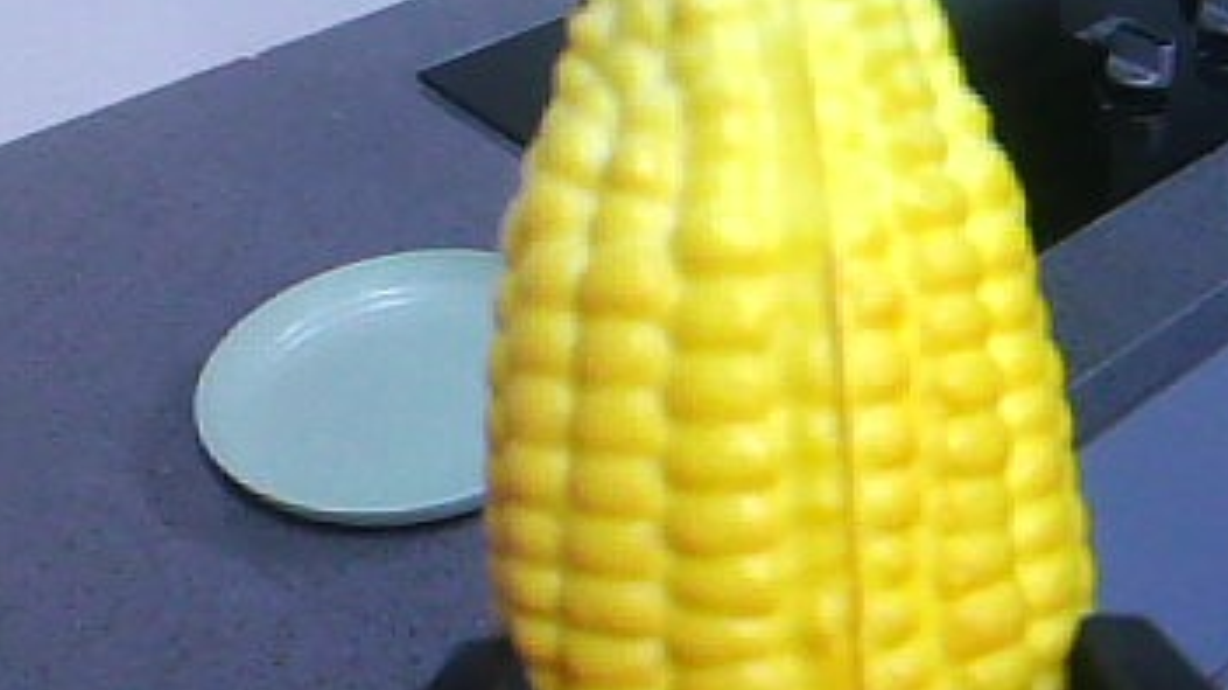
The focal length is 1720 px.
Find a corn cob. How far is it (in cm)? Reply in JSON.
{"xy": [785, 516], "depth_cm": 10.5}
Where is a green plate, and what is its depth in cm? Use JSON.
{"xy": [341, 401], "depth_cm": 77.7}
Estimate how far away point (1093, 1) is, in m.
1.097
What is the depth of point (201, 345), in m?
0.825
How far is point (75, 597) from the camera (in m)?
0.695
